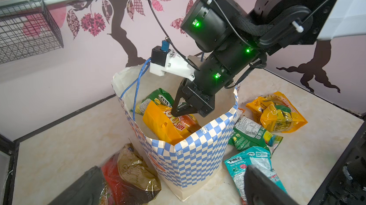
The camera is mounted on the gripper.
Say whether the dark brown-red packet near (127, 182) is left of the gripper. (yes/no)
yes
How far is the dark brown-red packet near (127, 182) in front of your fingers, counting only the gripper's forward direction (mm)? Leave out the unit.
182
